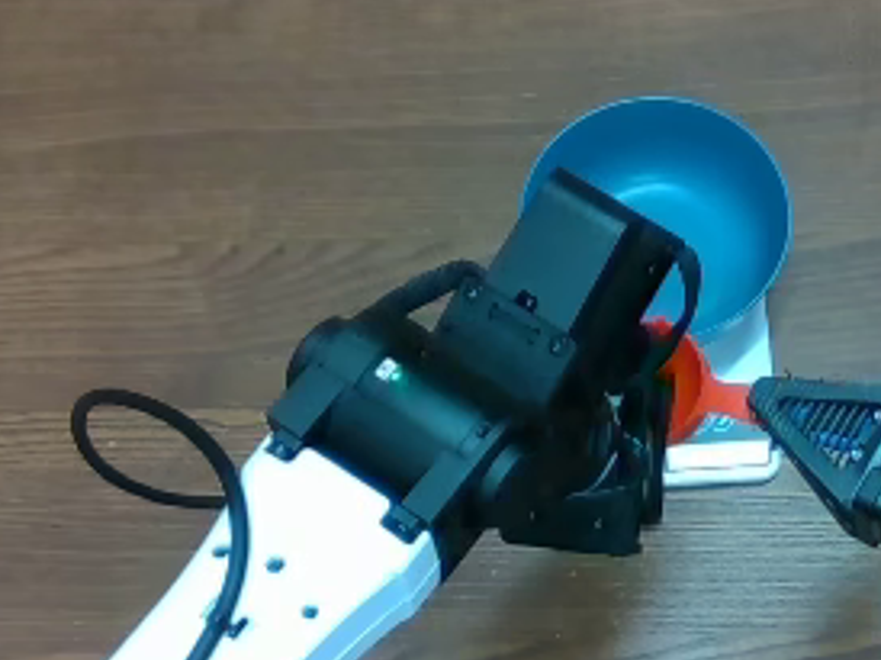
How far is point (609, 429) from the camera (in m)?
0.604
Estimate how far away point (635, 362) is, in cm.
63.4
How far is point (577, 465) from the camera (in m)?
0.583
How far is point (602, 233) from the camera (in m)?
0.511
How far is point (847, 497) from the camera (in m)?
0.659
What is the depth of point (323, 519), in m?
0.449
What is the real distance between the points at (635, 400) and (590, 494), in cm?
4.5
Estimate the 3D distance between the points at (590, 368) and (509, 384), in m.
0.163
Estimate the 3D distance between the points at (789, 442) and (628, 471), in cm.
9.4
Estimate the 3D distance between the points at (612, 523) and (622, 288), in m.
0.134
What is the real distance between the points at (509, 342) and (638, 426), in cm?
12.5
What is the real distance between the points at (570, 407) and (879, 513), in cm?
15.0
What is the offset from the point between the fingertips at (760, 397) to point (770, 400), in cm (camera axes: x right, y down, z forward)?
0.4, 0.2, -0.6
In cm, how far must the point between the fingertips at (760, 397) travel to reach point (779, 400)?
1.2
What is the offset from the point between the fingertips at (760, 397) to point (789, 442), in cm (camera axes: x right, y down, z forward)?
1.2, 2.2, -1.8
